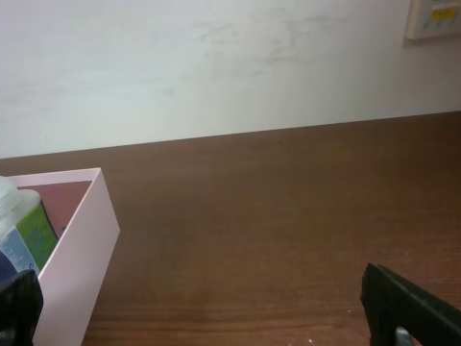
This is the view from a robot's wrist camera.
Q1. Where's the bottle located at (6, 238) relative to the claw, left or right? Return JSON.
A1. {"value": "left"}

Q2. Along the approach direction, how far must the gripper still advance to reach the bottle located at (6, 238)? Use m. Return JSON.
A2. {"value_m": 0.137}

